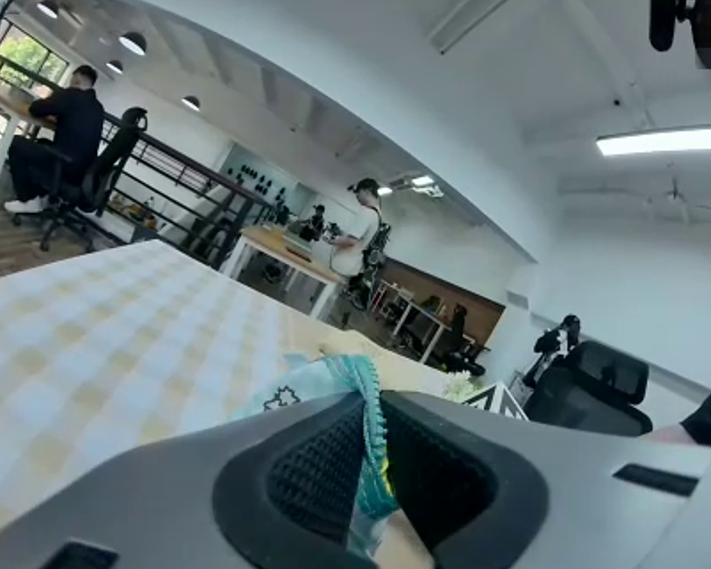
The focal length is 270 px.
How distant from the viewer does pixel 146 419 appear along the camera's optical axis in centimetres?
20.2

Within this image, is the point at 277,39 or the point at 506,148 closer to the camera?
the point at 277,39

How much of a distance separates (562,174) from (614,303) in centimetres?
187.9

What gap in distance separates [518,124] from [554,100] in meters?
0.68

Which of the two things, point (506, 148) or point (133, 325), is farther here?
point (506, 148)

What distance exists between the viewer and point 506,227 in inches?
121.54

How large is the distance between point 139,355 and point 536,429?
36.8cm

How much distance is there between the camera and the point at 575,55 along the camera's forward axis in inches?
58.10

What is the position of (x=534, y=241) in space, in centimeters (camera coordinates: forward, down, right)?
(327.9, -56.8, 250.2)

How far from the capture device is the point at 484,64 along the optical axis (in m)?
2.20

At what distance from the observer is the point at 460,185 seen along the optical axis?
109.43 inches

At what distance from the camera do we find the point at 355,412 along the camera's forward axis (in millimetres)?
101

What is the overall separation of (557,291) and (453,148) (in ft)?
7.67

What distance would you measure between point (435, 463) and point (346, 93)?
2.90 meters

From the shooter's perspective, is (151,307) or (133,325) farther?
(151,307)

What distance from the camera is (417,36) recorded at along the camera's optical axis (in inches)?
86.89

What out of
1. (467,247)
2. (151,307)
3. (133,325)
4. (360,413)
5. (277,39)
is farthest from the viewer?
(467,247)

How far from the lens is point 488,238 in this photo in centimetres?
453.6

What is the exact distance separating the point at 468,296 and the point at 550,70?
11.711ft

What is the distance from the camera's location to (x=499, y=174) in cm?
287.9

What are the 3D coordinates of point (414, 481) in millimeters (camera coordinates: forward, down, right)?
(88, 74, 21)

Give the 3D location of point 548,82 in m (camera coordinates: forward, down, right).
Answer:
(1.932, -2.059, 1.984)

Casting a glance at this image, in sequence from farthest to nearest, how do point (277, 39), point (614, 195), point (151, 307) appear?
1. point (614, 195)
2. point (277, 39)
3. point (151, 307)
